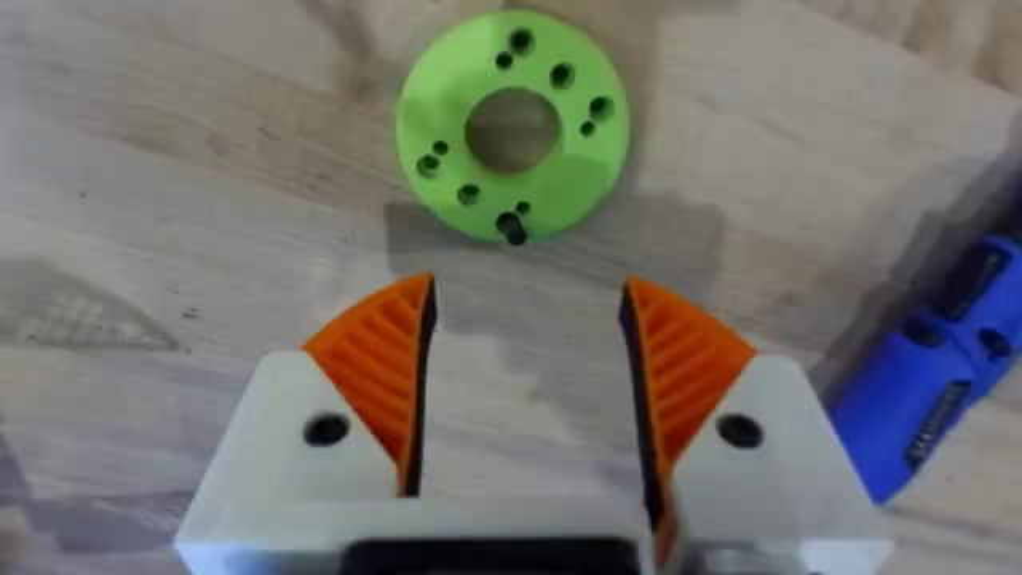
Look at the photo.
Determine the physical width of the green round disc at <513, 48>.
8.8 centimeters
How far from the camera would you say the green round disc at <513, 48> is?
21.3 centimeters
